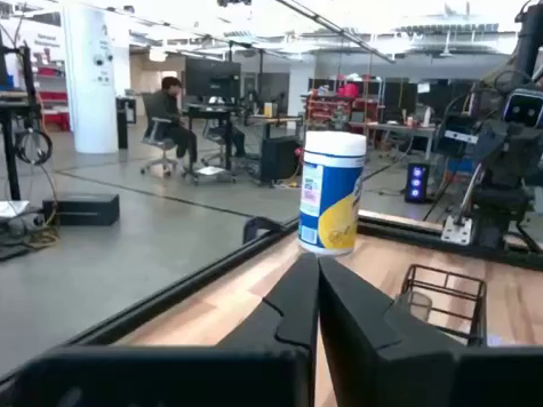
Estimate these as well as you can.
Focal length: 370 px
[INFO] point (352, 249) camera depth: 2.2 feet
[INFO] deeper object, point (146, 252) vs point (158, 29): point (158, 29)
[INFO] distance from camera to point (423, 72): 16.8 feet
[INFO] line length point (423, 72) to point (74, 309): 16.7 feet
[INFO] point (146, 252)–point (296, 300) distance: 9.1 feet
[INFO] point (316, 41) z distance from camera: 17.4 feet
